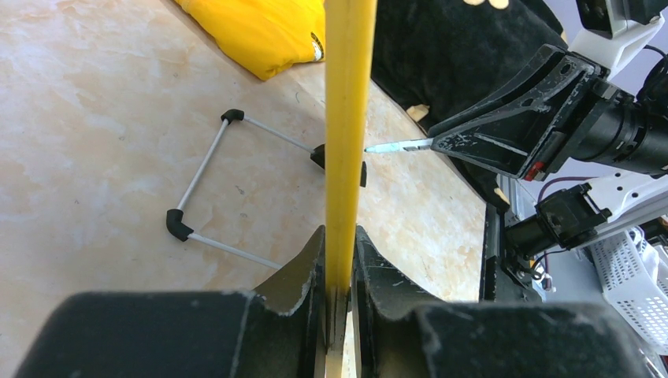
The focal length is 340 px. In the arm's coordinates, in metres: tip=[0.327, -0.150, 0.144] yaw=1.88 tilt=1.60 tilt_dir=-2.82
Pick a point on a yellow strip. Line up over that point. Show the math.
Yellow strip: at (358, 23)
Spot straight below the gripper: (229, 329)
Error right in the picture ~ -0.053 m, after correcting for the viewing angle (in raw pixels, the point is right of the landing spot)
Error up in the picture ~ -0.031 m, after correcting for the viewing angle (in raw pixels, the point is above the landing spot)
Picture right, in the arm's axes = (cos(yaw), sin(yaw)) = (cos(1.88), sin(1.88)) = (-0.304, 0.953)
Picture up, in the arm's axes = (-sin(yaw), cos(yaw)) = (-0.953, -0.304)
Move = error right * picture right + error up * picture up = -0.053 * (-0.304, 0.953) + (-0.031) * (-0.953, -0.304) = (0.046, -0.041) m
New position = tip + move = (0.327, -0.150) + (0.046, -0.041) = (0.373, -0.191) m
Distance to move = sqrt(0.046**2 + (-0.041)**2) = 0.062 m
Lined up already (within 0.02 m)? 0.062 >= 0.02, so no
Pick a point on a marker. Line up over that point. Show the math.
Marker: at (416, 145)
Spot straight below the gripper: (229, 329)
Error right in the picture ~ 0.096 m
Error up in the picture ~ 0.142 m
Picture right, in the arm's axes = (cos(yaw), sin(yaw)) = (cos(1.88), sin(1.88)) = (-0.304, 0.953)
Picture up, in the arm's axes = (-sin(yaw), cos(yaw)) = (-0.953, -0.304)
Move = error right * picture right + error up * picture up = 0.096 * (-0.304, 0.953) + 0.142 * (-0.953, -0.304) = (-0.165, 0.048) m
New position = tip + move = (0.327, -0.150) + (-0.165, 0.048) = (0.162, -0.102) m
Distance to move = sqrt((-0.165)**2 + 0.048**2) = 0.172 m
Lined up already (within 0.02 m)? 0.172 >= 0.02, so no
